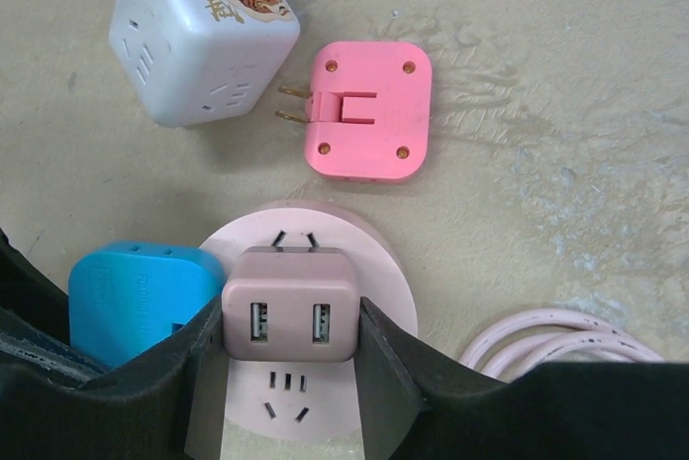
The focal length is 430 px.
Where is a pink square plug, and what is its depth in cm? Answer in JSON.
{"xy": [368, 105], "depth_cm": 19.7}
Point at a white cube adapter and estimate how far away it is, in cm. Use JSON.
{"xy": [202, 36], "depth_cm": 15.2}
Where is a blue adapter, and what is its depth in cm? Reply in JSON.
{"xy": [144, 286], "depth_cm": 15.3}
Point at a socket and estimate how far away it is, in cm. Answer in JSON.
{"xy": [292, 400], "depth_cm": 17.4}
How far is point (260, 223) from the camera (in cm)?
16.5
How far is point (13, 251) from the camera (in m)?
0.165
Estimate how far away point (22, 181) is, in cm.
24.2
